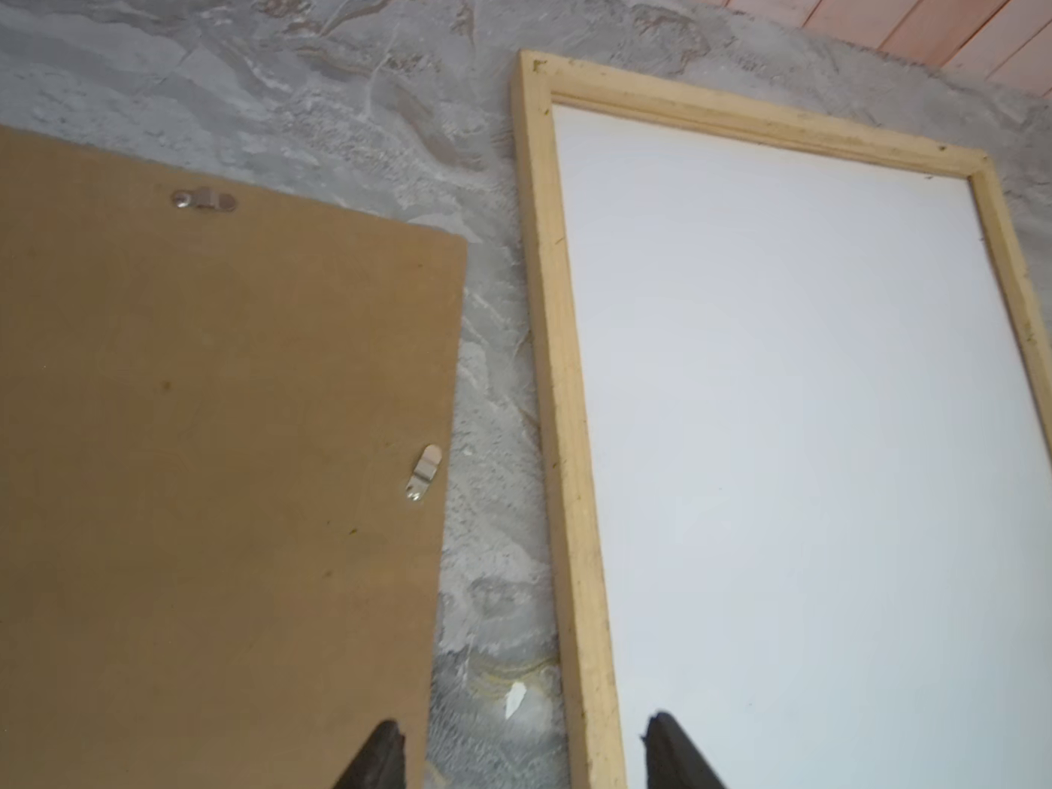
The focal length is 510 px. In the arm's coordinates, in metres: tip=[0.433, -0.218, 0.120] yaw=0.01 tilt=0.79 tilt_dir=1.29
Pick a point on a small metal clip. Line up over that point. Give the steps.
Small metal clip: pixel (425, 468)
Where the gripper would land: (442, 677)
Error right in the picture ≈ -0.010 m
Error up in the picture ≈ 0.075 m
Picture right, in the arm's axes = (cos(yaw), sin(yaw)) = (cos(0.01), sin(0.01)) = (1.000, 0.010)
Picture up, in the arm's axes = (-sin(yaw), cos(yaw)) = (-0.010, 1.000)
Move = error right × picture right + error up × picture up = -0.010 × (1.000, 0.010) + 0.075 × (-0.010, 1.000) = (-0.011, 0.075) m
Goal = tip + move = (0.433, -0.218) + (-0.011, 0.075) = (0.422, -0.143) m
Length of the move = √((-0.011)² + 0.075²) = 0.076 m
Lined up before the move (within 0.02 m)? 0.076 ≥ 0.02, so no
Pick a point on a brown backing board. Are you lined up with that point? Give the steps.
Brown backing board: pixel (134, 396)
Where the gripper would land: (442, 677)
Error right in the picture ≈ -0.116 m
Error up in the picture ≈ 0.094 m
Picture right, in the arm's axes = (cos(yaw), sin(yaw)) = (cos(0.01), sin(0.01)) = (1.000, 0.010)
Picture up, in the arm's axes = (-sin(yaw), cos(yaw)) = (-0.010, 1.000)
Move = error right × picture right + error up × picture up = -0.116 × (1.000, 0.010) + 0.094 × (-0.010, 1.000) = (-0.117, 0.093) m
Goal = tip + move = (0.433, -0.218) + (-0.117, 0.093) = (0.316, -0.125) m
Length of the move = √((-0.117)² + 0.093²) = 0.149 m
Lined up (within 0.02 m)? 0.149 ≥ 0.02, so no
